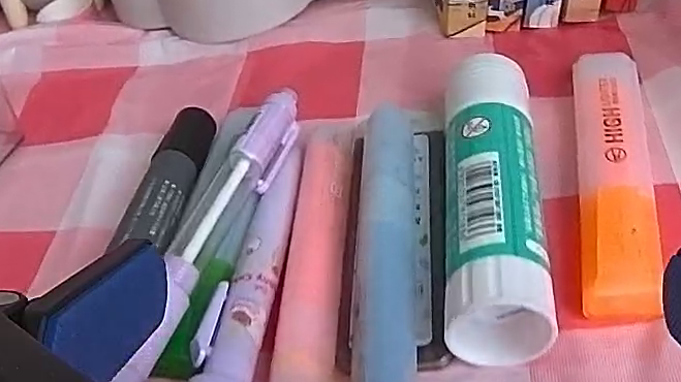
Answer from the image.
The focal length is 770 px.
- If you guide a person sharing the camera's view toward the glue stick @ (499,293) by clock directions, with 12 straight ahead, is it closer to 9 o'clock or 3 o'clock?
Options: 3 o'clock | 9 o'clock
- 3 o'clock
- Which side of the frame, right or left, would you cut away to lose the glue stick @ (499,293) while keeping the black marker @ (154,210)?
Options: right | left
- right
